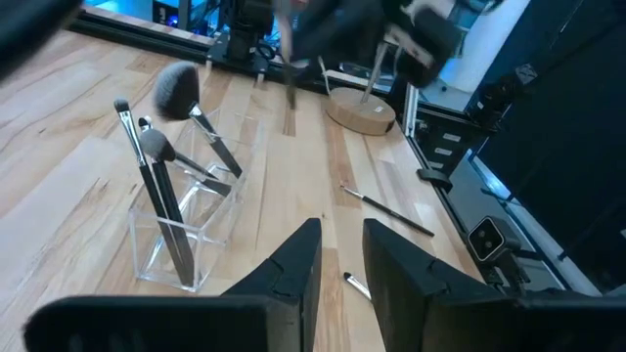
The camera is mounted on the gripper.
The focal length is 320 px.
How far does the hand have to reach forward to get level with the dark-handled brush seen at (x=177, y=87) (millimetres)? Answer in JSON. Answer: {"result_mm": 202}
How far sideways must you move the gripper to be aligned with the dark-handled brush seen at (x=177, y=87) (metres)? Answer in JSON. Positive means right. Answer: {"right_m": -0.136}
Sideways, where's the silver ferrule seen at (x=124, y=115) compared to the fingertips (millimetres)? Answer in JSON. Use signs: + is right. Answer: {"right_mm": -150}
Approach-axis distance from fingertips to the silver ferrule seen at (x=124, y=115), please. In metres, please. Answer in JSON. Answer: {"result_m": 0.136}
